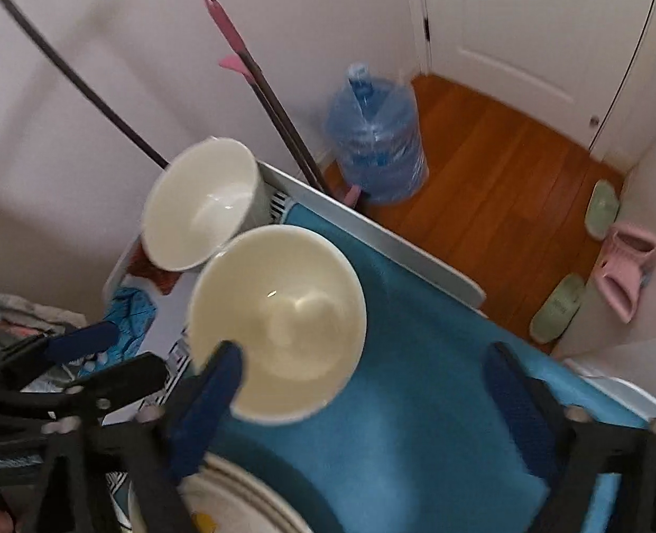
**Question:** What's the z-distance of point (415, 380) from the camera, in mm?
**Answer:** 183

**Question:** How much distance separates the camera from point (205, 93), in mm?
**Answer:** 602

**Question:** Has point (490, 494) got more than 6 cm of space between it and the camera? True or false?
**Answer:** true

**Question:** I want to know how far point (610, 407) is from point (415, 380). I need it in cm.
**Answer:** 13.7

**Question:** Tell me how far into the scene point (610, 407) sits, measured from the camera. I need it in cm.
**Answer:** 13.2

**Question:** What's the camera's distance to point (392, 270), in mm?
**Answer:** 207

